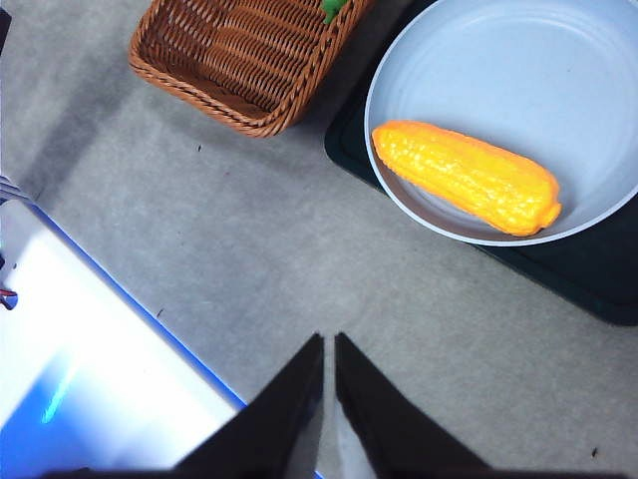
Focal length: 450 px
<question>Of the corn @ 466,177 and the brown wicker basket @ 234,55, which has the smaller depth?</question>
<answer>corn</answer>
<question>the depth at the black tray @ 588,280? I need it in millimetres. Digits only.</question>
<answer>290</answer>
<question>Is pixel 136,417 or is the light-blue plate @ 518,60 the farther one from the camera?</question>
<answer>pixel 136,417</answer>
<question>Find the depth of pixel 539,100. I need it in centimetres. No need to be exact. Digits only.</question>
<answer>32</answer>
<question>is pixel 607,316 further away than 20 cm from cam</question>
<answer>yes</answer>
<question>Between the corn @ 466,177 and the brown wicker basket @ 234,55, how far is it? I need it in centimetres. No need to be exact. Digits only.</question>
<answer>26</answer>
